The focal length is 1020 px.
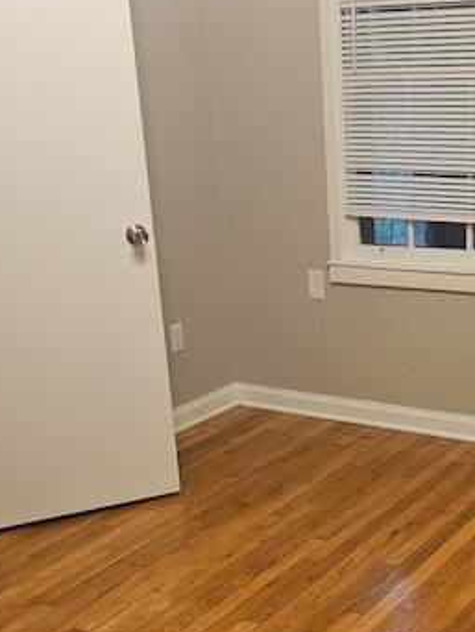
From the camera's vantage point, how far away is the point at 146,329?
147 inches

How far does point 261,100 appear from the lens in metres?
4.54

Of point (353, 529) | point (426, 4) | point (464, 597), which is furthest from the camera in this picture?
point (426, 4)

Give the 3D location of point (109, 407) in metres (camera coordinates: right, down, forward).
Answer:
(-0.46, 0.34, 3.71)

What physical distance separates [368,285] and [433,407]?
1.93 feet

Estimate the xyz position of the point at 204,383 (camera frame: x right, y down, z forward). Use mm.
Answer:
(-149, 316, 4702)

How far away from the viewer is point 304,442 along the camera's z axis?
4315 millimetres

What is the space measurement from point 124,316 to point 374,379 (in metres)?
1.27

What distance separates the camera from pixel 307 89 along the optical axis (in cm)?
440

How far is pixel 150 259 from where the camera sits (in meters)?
3.73

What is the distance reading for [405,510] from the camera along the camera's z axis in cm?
353

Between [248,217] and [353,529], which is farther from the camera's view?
[248,217]

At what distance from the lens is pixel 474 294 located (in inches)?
161

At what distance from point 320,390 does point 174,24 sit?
5.42 feet

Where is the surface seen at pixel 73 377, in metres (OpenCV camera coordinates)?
(-0.57, 0.23, 3.65)

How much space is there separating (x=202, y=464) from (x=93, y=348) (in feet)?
2.55

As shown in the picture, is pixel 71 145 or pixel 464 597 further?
pixel 71 145

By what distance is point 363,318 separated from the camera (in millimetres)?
4416

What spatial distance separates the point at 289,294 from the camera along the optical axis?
463 centimetres

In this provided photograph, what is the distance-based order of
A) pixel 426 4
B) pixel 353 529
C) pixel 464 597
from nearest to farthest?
pixel 464 597
pixel 353 529
pixel 426 4

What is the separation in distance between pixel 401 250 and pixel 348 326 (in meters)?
0.41

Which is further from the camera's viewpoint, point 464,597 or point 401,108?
point 401,108

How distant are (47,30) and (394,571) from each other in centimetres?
204
